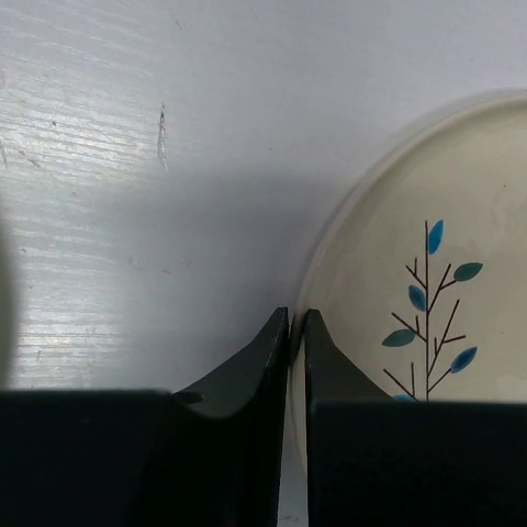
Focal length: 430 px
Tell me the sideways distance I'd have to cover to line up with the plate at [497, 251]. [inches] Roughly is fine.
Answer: Approximately 3 in to the right.
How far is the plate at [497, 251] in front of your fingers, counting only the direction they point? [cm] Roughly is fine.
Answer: 3 cm along the approach axis.
